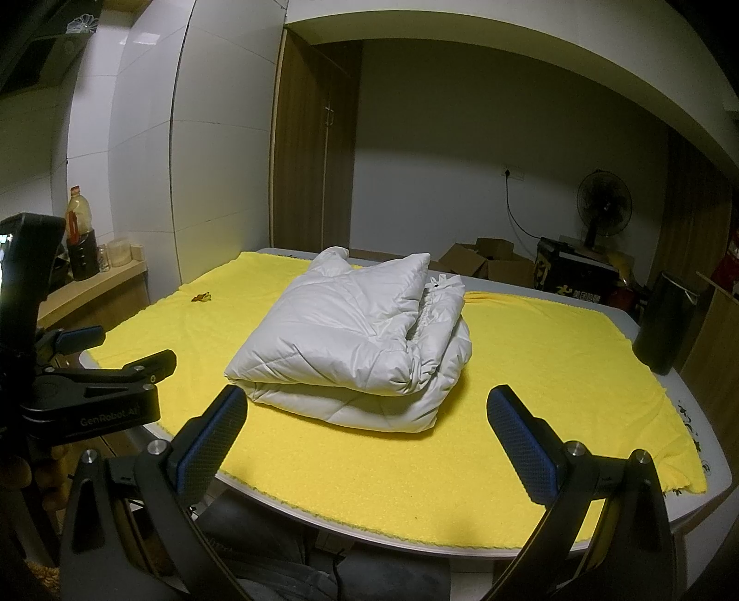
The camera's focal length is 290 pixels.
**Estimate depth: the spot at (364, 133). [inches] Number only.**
78.5

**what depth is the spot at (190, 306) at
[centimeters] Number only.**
63.0

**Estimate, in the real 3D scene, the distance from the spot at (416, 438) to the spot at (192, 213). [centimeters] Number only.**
82.7

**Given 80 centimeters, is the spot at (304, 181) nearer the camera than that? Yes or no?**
No.

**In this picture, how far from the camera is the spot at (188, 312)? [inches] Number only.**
23.7

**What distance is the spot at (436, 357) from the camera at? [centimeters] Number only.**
32.9

